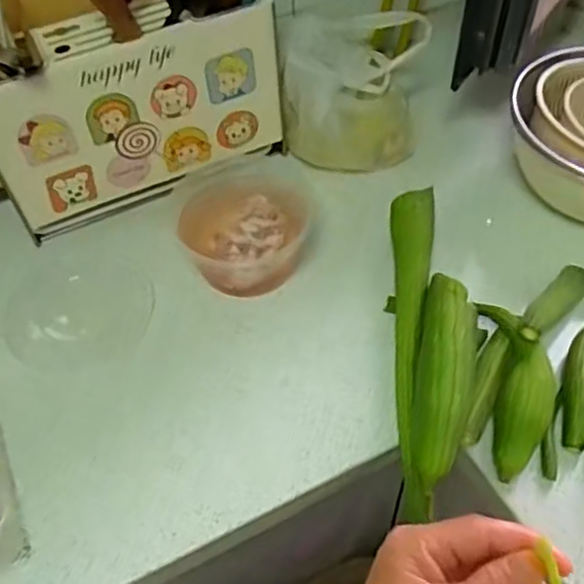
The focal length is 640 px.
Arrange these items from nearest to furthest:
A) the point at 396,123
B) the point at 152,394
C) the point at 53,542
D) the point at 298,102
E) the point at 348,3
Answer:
the point at 53,542
the point at 152,394
the point at 298,102
the point at 396,123
the point at 348,3

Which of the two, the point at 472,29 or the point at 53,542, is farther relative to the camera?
the point at 472,29

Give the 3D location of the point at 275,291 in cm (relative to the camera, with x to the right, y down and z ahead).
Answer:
(-2.0, -0.1, 75.3)

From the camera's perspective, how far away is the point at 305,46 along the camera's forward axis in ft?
2.55

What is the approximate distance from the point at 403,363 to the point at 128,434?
11.53 inches

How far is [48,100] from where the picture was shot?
66.1 cm

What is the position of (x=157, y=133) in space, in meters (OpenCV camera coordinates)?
(-0.162, -0.190, 0.760)

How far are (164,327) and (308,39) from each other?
1.283ft

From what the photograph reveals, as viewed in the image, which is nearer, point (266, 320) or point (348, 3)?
point (266, 320)

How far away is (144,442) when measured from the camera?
65.7 cm

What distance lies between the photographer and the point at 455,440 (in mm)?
576

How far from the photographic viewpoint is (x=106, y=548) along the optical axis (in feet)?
1.93

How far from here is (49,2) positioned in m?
0.73

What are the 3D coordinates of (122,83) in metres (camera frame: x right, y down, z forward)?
(-0.186, -0.228, 0.688)

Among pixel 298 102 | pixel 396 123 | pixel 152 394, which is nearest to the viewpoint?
pixel 152 394

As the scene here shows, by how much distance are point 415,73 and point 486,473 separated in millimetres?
676

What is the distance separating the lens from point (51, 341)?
736 mm

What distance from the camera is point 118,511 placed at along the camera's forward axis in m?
0.61

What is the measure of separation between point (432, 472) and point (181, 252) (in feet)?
1.30

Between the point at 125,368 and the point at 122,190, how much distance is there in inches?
9.17

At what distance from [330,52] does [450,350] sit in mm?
418

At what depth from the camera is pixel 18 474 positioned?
0.64 meters

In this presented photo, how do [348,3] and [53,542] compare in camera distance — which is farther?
[348,3]
